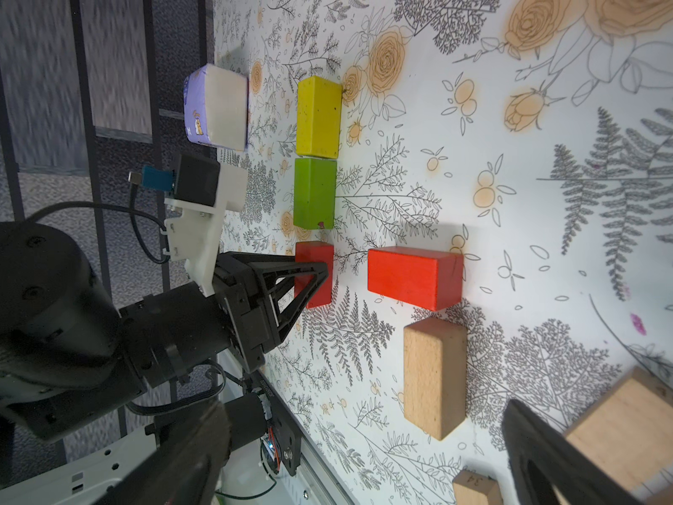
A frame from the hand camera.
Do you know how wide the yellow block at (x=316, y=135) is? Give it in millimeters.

Approx. 38 mm.

